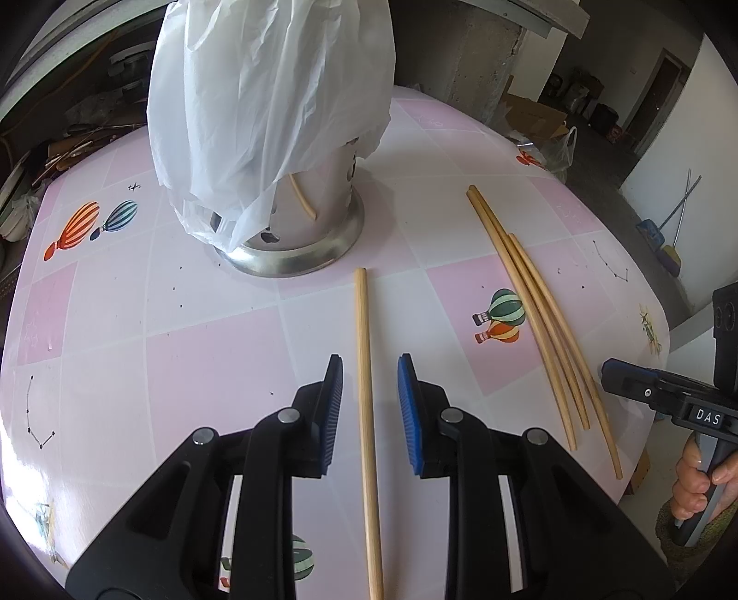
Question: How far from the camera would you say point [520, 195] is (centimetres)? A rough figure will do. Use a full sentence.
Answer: In camera coordinates, point [520, 195] has a depth of 27cm.

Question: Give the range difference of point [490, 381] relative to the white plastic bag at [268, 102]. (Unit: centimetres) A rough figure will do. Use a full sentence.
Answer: The depth offset of point [490, 381] relative to the white plastic bag at [268, 102] is 8cm.

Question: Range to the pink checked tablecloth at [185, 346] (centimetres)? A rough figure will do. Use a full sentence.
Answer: The distance between the lens and the pink checked tablecloth at [185, 346] is 14cm.

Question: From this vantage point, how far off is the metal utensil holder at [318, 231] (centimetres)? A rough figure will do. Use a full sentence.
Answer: The camera depth at the metal utensil holder at [318, 231] is 17cm.

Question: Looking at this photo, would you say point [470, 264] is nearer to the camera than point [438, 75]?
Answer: yes

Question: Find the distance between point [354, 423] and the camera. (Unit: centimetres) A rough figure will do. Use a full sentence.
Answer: Point [354, 423] sits 14cm from the camera.

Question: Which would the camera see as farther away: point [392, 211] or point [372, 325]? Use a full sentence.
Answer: Seen from the camera, of point [392, 211] and point [372, 325] the further one is point [392, 211].

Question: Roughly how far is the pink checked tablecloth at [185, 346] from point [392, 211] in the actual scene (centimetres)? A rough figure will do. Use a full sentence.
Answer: distance from the pink checked tablecloth at [185, 346] to point [392, 211] is roughly 18cm

